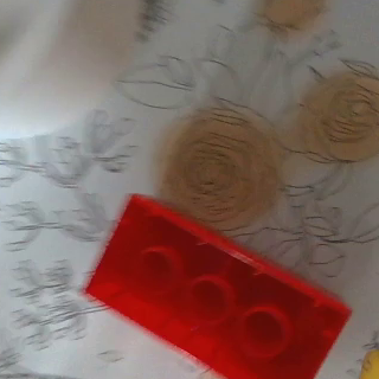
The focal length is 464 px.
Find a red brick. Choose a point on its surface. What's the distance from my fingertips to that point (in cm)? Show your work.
Where the fingertips would meet: at (162, 378), depth ~ 9.3 cm
Red brick: at (218, 303), depth ~ 12.1 cm
Forward = object depth - fingertip depth = 12.1 - 9.3 = 2.8 cm
Right of the fingertips ~ 1.5 cm
Down from the fingertips ~ -0.9 cm
Total distance = sqrt(forward**2 + right**2 + down**2) = sqrt(2.8**2 + 1.5**2 + (-0.9)**2) = 3.3 cm
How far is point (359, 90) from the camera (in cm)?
13.2
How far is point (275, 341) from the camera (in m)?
0.117
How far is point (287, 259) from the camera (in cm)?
13.7
